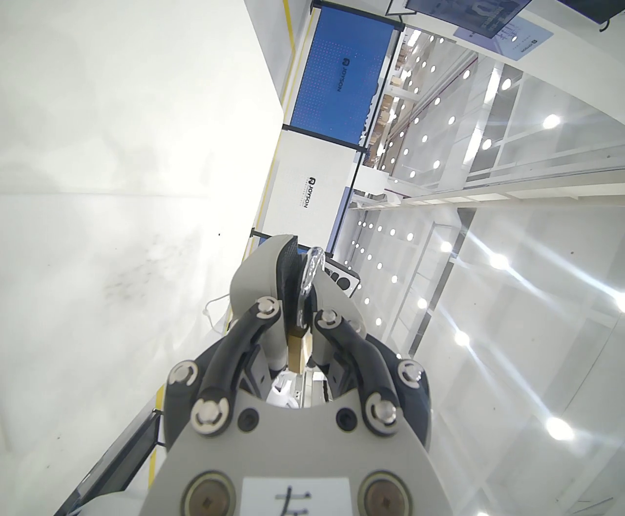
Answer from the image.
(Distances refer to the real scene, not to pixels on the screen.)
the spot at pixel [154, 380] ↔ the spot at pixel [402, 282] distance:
27.1 feet.
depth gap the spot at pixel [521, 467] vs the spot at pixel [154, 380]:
12.7 feet.
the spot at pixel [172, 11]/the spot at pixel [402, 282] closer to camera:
The spot at pixel [172, 11].
